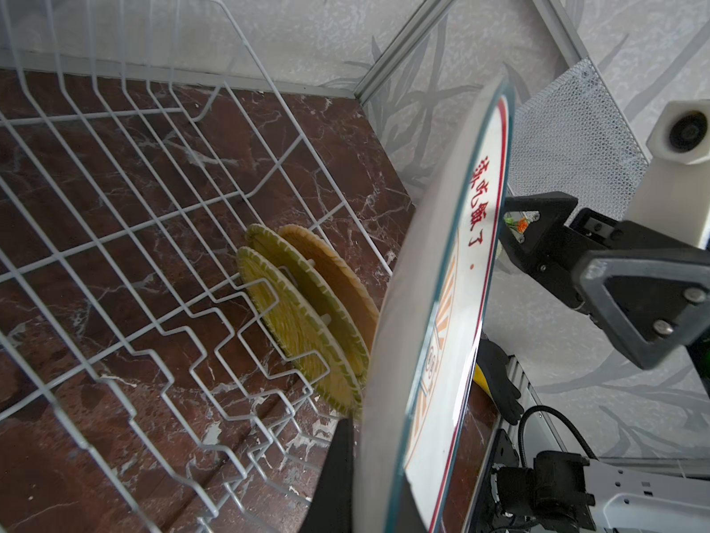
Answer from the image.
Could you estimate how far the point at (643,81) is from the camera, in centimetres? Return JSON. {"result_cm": 47.8}
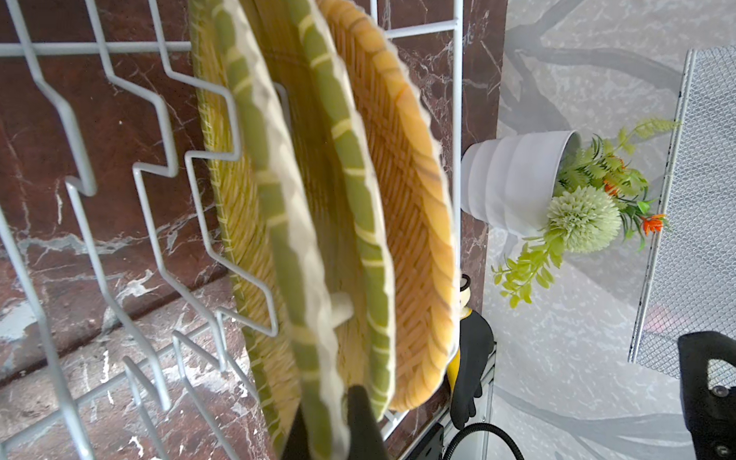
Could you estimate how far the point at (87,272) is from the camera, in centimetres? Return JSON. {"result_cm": 17.0}
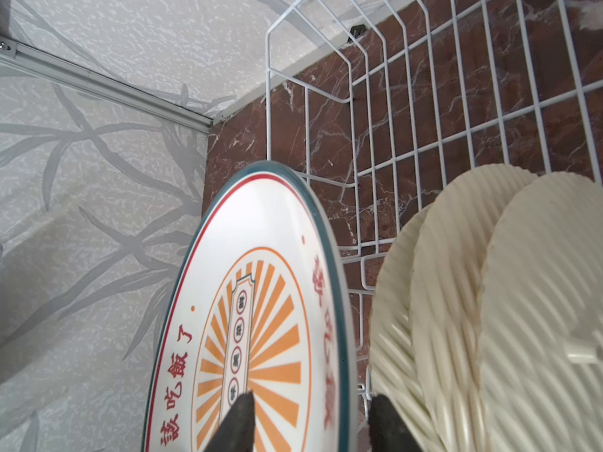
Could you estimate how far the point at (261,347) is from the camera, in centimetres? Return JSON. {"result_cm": 15.9}
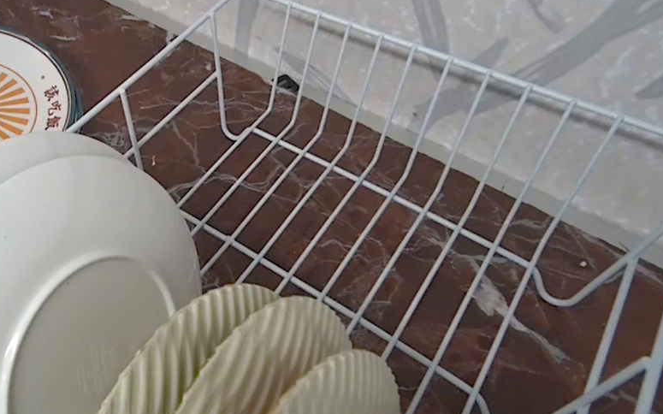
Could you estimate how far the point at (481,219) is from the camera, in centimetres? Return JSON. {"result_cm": 52.9}
